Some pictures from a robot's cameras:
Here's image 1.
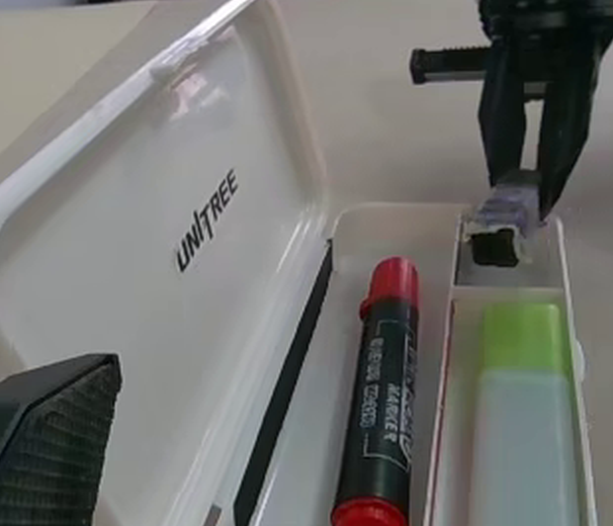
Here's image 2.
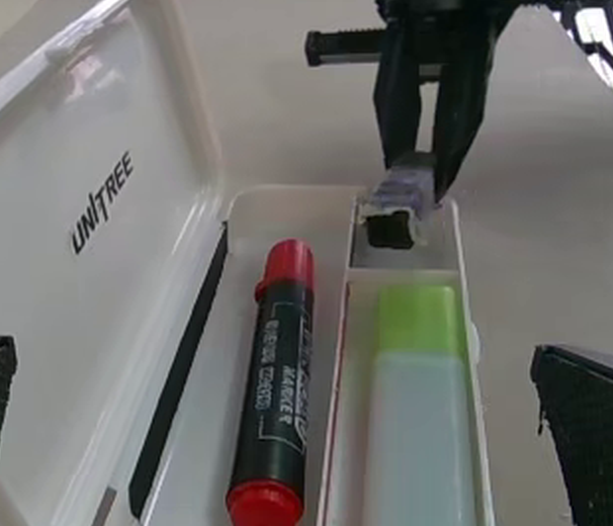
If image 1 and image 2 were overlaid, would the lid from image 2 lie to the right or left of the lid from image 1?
left

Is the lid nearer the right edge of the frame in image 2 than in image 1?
no

